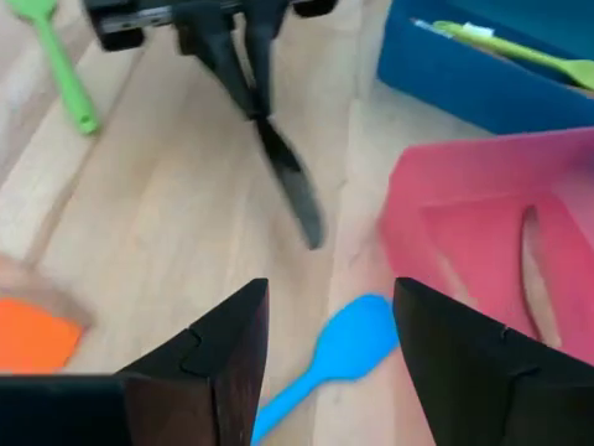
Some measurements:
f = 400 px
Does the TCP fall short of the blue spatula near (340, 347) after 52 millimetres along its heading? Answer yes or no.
Yes.
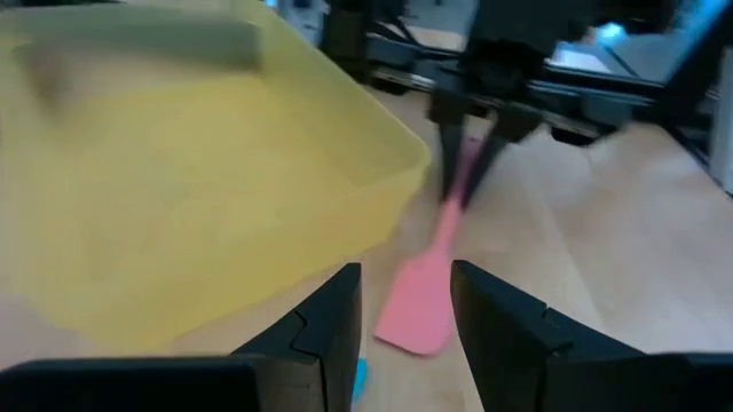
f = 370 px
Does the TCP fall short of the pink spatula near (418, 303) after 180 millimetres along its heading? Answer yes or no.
No.
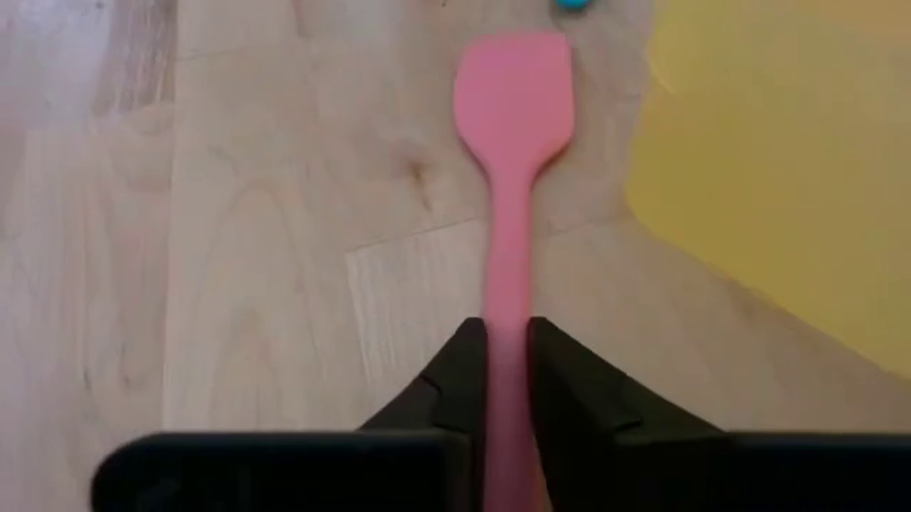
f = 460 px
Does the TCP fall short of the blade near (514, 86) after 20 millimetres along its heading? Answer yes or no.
Yes.
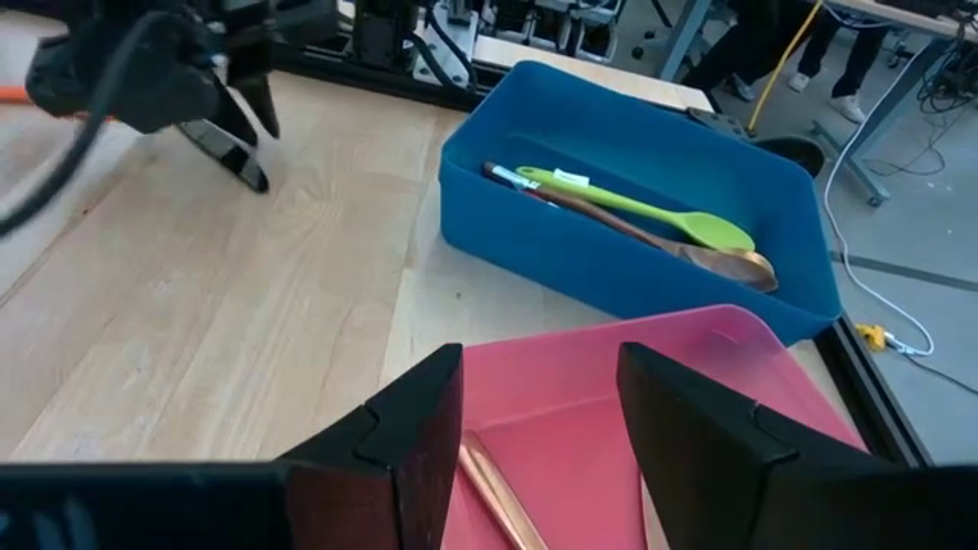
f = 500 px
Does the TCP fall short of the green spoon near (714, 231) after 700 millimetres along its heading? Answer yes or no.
No.
